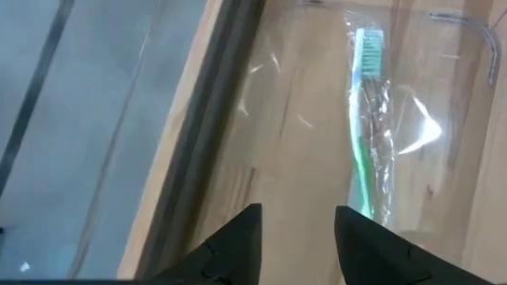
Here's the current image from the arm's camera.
Input: Work out how far left or right the green toothbrush at (362, 140) is from the claw. (Unit: mm) Roughly is fine. Just the number. Count left as positive.
Output: -43
Input: Give me the range from the camera to the green toothbrush at (362, 140). (Unit: mm) Roughly is fine. Just the number.
Output: 184
